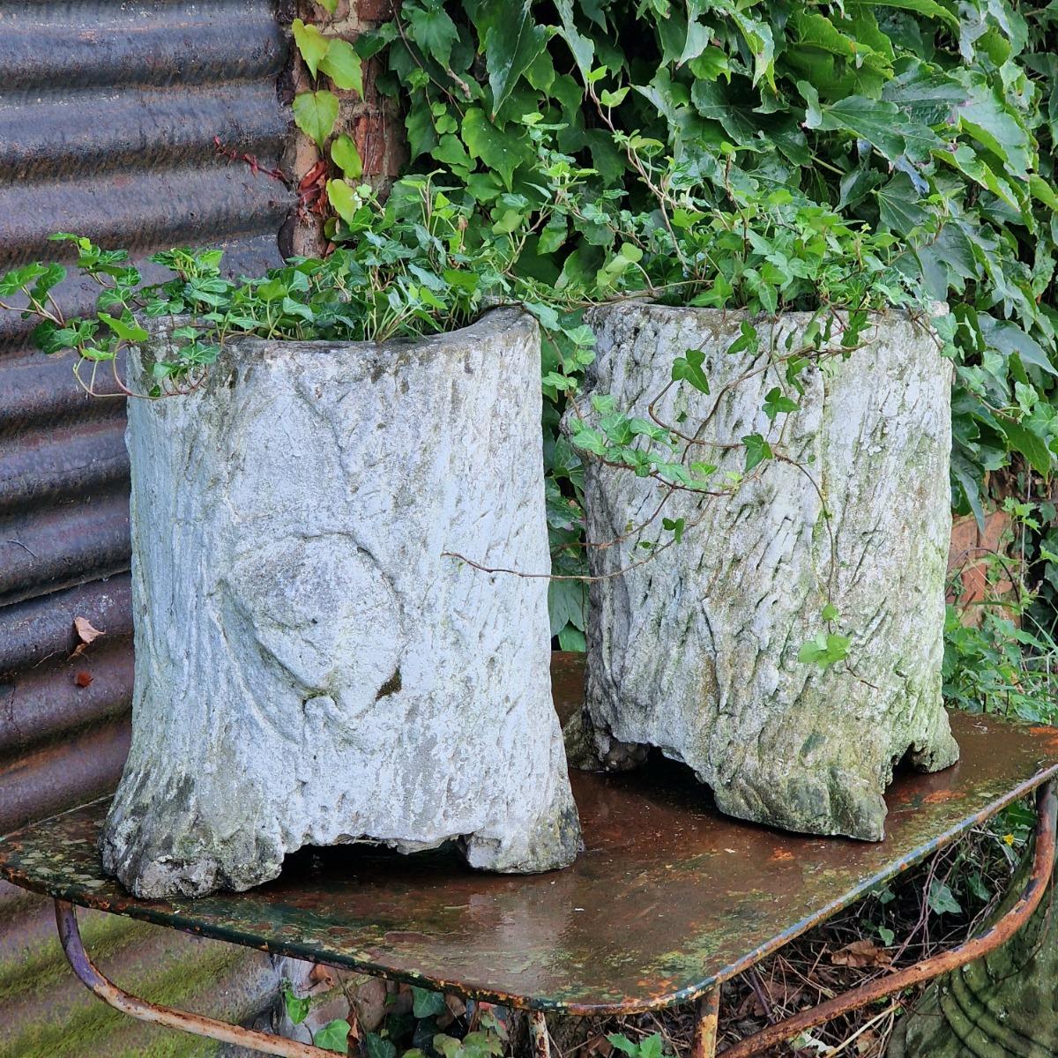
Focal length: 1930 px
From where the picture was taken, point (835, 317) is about 1.40 m away.
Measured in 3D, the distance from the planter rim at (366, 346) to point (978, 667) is 1.18 m.
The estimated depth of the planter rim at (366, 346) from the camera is 1.29 m.
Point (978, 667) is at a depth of 2.24 m.
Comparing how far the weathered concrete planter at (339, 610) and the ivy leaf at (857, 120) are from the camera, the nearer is the weathered concrete planter.
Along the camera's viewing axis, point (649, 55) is 2.02 m out.
